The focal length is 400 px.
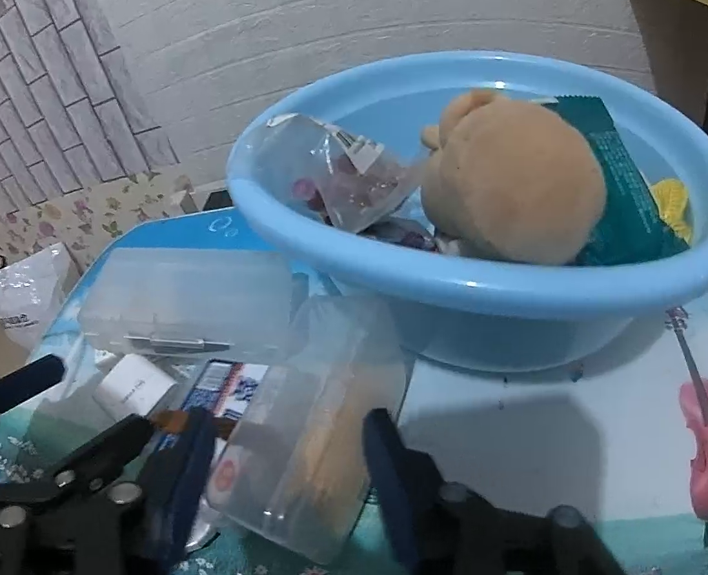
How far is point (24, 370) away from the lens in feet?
0.525

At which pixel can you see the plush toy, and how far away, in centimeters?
(521, 188), 8.4 centimeters

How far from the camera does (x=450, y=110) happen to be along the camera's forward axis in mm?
119

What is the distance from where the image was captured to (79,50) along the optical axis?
1.718 ft

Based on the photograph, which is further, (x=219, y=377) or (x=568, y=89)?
(x=568, y=89)

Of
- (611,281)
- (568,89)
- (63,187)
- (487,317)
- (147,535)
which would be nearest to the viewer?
(147,535)

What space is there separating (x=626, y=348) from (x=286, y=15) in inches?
24.76

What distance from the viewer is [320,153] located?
145mm

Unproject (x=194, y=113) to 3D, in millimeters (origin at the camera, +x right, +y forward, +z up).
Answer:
(-287, 653, 334)

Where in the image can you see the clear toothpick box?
[317, 440]

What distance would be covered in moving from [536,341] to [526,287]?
0.062m

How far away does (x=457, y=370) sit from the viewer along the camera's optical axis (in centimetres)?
18.3

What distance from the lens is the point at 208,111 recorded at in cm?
65.1

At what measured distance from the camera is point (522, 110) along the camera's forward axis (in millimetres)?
85

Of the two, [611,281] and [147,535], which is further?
[611,281]

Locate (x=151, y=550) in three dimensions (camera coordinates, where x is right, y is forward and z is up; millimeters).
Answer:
(-37, 56, -50)

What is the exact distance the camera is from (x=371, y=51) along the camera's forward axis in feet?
1.858

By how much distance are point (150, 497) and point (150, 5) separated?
2.419ft

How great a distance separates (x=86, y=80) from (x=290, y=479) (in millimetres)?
829

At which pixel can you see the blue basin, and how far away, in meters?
(521, 281), 0.086 meters
